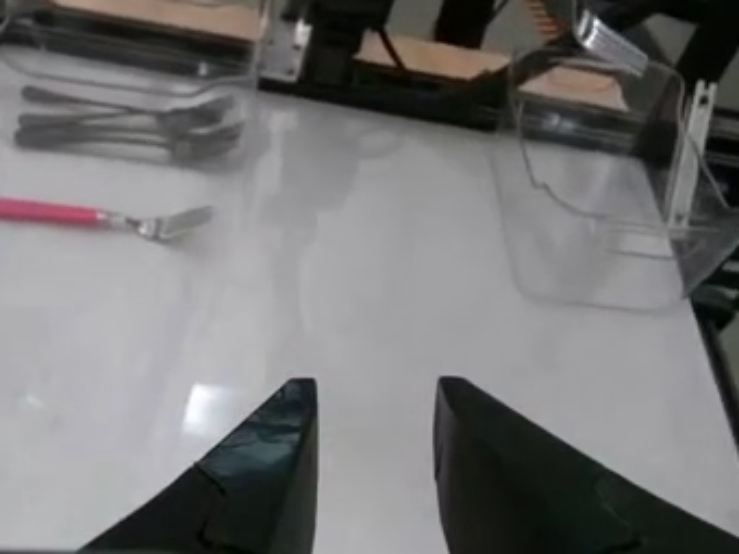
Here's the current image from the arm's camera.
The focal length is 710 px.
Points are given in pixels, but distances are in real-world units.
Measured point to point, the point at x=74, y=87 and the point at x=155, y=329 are 0.327 metres apart.
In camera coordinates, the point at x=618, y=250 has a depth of 0.592 metres.
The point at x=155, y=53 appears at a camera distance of 0.752 metres.
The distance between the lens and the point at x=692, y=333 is 0.628 metres.
